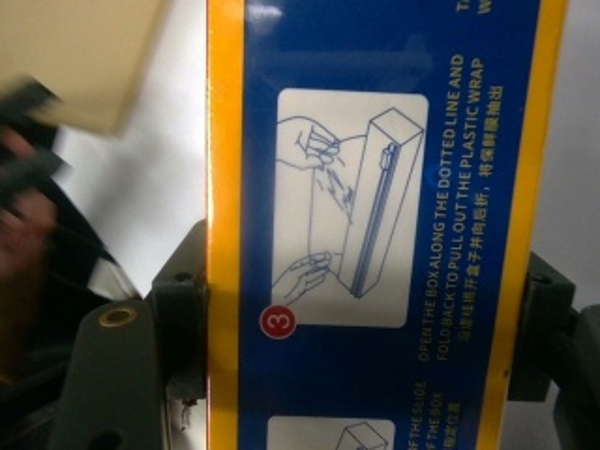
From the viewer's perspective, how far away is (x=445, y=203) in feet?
0.213

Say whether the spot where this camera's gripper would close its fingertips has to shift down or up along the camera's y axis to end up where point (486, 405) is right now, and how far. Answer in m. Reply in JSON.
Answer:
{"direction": "down", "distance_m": 0.026}

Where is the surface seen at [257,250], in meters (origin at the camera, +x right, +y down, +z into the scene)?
(-0.007, 0.004, 0.068)

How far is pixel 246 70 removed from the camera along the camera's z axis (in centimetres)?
6.2

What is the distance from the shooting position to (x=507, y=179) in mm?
64

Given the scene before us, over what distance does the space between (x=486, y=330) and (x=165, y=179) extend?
0.295m

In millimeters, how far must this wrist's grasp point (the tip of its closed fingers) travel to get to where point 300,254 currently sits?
46

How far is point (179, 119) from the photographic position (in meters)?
0.323

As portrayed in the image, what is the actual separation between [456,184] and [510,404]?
0.119m

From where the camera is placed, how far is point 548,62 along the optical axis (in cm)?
6.0

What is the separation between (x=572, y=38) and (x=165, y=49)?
0.311 meters

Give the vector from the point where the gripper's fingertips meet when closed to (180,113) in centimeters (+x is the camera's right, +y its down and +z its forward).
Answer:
(-10.3, -9.5, 21.0)

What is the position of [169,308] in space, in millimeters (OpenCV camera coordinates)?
(-22, 14, 69)

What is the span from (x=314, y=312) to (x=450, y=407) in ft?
0.100

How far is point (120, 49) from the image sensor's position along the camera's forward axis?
1.218 ft

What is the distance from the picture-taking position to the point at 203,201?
0.942 feet

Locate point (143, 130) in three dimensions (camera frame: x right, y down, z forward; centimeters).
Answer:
(-13.9, -8.4, 36.1)

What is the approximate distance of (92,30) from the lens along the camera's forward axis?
358 mm

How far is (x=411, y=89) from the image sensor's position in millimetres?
61

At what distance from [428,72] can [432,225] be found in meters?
0.024

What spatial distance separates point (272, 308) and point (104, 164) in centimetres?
39.7

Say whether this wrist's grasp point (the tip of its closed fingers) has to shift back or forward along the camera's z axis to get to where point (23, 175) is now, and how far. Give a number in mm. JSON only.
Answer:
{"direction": "forward", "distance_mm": 156}
